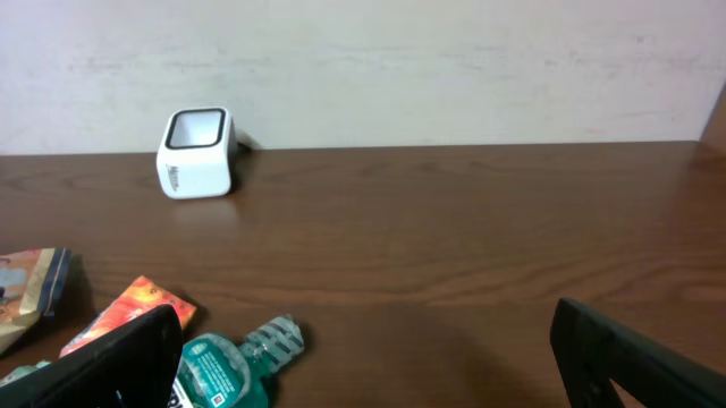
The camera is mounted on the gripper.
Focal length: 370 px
Operator: In this picture, how far from the camera is the surface at [641, 155]?
1: 109.3 centimeters
2: 13.7 centimeters
3: 54.7 centimeters
4: 27.3 centimeters
Robot: 3
Operator: I'm wondering how far the surface at [641, 155] is from the surface at [284, 185].
1: 31.9 centimeters
2: 52.9 centimeters
Robot: 2
Operator: Farther one, the surface at [148, 175] or the surface at [557, 255]?
1: the surface at [148, 175]
2: the surface at [557, 255]
Robot: 1
